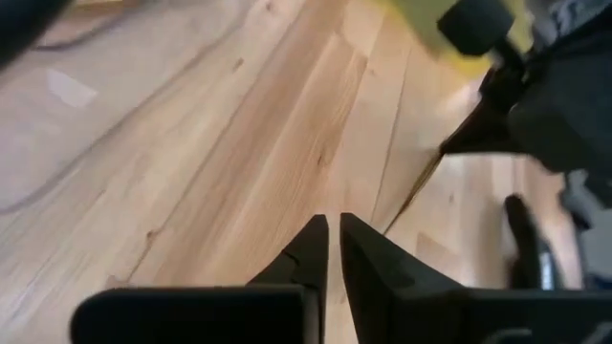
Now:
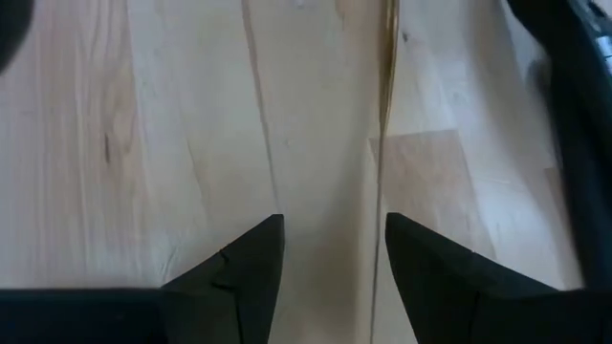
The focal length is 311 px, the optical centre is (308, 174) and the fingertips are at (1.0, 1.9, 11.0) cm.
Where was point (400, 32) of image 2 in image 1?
[448, 192]
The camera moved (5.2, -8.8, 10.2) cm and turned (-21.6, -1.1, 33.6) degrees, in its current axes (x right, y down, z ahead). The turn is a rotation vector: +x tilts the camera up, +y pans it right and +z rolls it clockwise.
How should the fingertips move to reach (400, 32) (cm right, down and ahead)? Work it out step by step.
In image 1: (448, 192)
Lens distortion: small
Without the rotation = (448, 192) rotated by (21.6, 1.1, -33.6) degrees = (419, -17)
Parallax in y = -17 − 32 = -49 px
Pixels from centre = -17 − 174 = -191 px
Depth = (focal length × move down − pixels from centre × move ahead) ÷ parallax = (311 × (-8.8) − (-191) × 10.2) ÷ (-49) = (-2736.8 − (-1948.2)) ÷ (-49) = -788.6 ÷ (-49) = 16.1 cm
Right of the camera = (x − centre x) × depth ÷ focal length = (400 − 308) × 16.1 ÷ 311 = 4.8 cm
Down from the camera = (y − centre y) × depth ÷ focal length = (32 − 174) × 16.1 ÷ 311 = -7.4 cm
From the fingertips = (right, down, depth) − fingertips = (4.8, -7.4, 16.1) − (1.0, 1.9, 11.0) = (3.8, -9.3, 5.1) cm
If I closed now, would that point be between the fingertips? no
